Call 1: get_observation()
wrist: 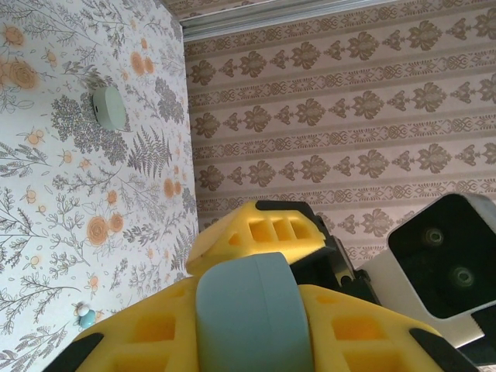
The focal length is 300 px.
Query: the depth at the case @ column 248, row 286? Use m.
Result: 0.079 meters
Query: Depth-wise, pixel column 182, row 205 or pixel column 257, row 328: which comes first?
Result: pixel column 257, row 328
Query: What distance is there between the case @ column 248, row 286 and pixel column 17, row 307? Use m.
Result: 0.327 meters
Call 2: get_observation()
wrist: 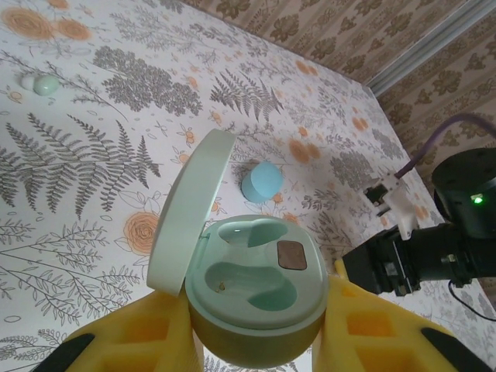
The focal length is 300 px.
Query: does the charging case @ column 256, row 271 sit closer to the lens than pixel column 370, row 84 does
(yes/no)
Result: yes
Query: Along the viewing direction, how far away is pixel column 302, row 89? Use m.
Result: 0.604 meters
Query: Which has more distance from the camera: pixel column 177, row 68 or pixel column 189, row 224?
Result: pixel column 177, row 68
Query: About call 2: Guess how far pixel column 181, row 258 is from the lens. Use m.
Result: 0.068 meters
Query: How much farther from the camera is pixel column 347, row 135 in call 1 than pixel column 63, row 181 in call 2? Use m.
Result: 0.483 meters
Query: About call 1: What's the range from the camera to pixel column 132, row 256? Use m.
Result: 0.478 meters
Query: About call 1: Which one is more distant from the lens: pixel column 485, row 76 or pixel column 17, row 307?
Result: pixel column 485, row 76
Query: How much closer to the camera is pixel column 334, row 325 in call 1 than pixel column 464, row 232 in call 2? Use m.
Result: 0.205 meters
